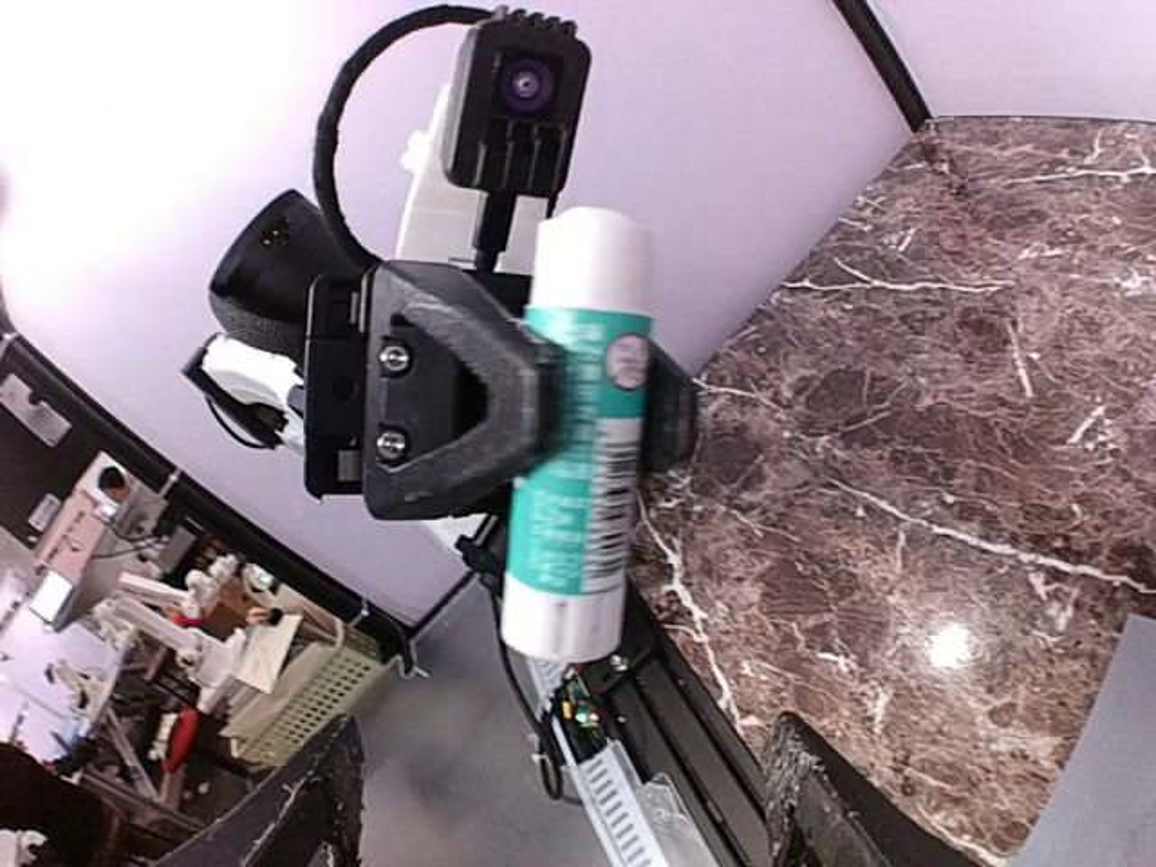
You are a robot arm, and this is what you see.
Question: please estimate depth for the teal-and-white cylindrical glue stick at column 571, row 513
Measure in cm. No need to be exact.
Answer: 11 cm or so.

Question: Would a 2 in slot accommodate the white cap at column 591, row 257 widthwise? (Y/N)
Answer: Y

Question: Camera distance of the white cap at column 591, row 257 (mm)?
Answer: It's about 101 mm away.

